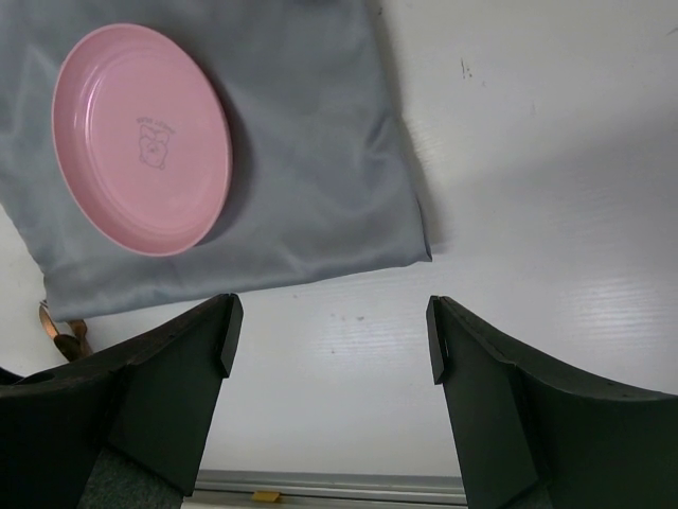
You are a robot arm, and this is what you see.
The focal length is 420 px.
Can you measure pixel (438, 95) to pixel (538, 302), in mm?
about 170 millimeters
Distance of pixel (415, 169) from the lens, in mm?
about 315 millimeters
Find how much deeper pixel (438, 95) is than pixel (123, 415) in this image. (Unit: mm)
about 216 millimeters
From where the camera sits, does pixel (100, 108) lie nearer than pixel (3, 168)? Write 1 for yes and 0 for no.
1
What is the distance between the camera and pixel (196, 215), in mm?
about 384 millimeters
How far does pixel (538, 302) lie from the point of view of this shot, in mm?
about 312 millimeters
